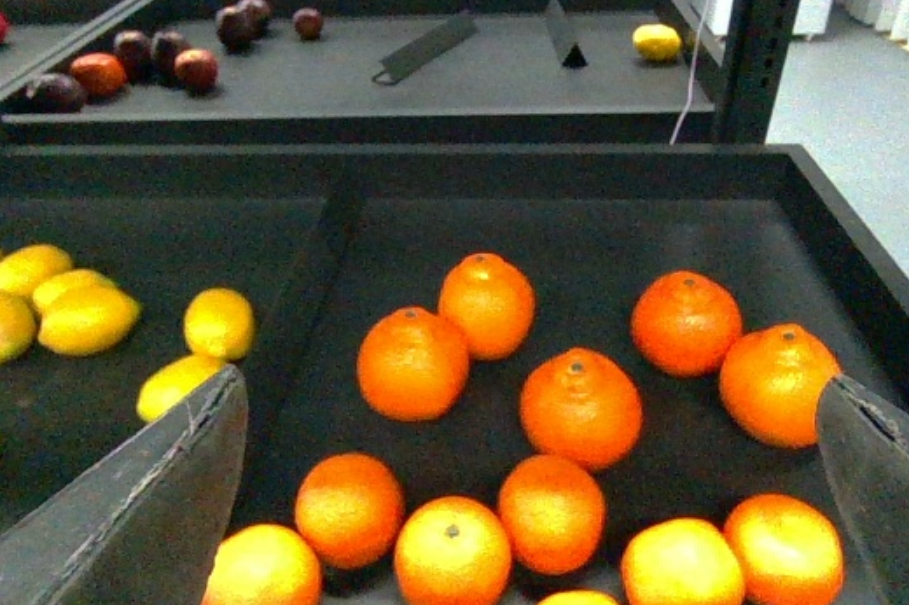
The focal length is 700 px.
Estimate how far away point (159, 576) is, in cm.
7.7
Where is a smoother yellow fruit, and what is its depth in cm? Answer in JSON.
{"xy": [219, 324], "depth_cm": 65.8}
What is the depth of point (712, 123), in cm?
96.6
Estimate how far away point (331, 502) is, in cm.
48.3
